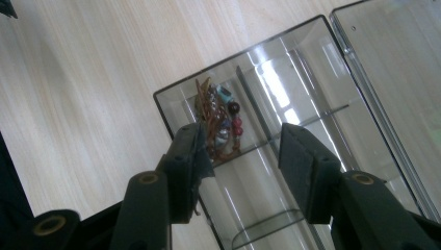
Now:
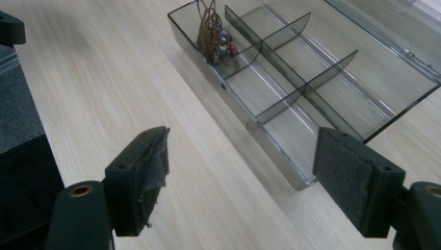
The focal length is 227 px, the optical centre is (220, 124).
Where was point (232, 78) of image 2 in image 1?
[229, 163]
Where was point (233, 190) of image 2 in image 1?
out of view
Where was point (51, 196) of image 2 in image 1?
hidden
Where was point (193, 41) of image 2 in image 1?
[191, 97]
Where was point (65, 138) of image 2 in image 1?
[44, 196]
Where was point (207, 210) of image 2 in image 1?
out of view
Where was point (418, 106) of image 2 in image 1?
hidden
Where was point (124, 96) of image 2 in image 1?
[105, 157]
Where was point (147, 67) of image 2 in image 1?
[132, 121]
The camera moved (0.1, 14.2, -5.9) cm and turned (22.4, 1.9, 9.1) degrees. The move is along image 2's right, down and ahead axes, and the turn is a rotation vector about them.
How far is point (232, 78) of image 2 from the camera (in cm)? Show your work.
In image 1: (229, 163)
Lens distortion: small
Without the rotation = (229, 163) rotated by (-22.4, -1.9, -9.1) degrees = (237, 264)
Disparity in y = 264 - 78 = 186 px
Pixels from centre = 264 - 124 = 140 px
Depth = (focal length * move down - pixels from centre * move ahead) / disparity = (227 * 14.2 - 140 * (-5.9)) / 186 = (3223.4 - (-826)) / 186 = 4049.4 / 186 = 21.8 cm
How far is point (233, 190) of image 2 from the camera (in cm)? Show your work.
In image 1: out of view, so can't triangulate
Estimated depth ~ 17.8 cm
